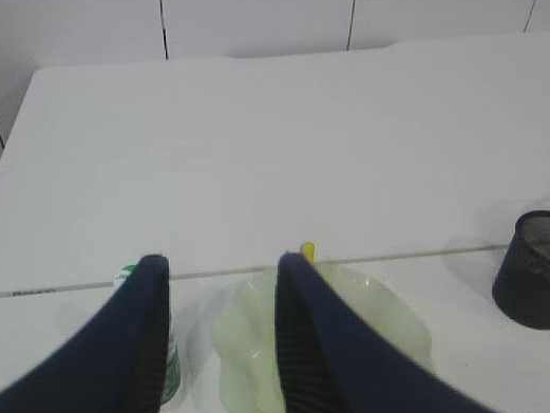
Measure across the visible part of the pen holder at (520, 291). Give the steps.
Physical size ≈ 12.1 cm
Edges: (520, 217), (520, 323)
Size in the image = 323 - 217 = 106 px
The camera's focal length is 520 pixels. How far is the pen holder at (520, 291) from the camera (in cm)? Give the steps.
Distance = focal length × physical size / size in the image = 520 × 12.1 / 106 = 59.4 cm
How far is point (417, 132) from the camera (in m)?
0.877
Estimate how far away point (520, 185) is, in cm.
76.2
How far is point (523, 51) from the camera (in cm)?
108.5
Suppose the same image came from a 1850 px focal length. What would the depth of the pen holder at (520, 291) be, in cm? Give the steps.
Distance = focal length × physical size / size in the image = 1850 × 12.1 / 106 = 211.2 cm
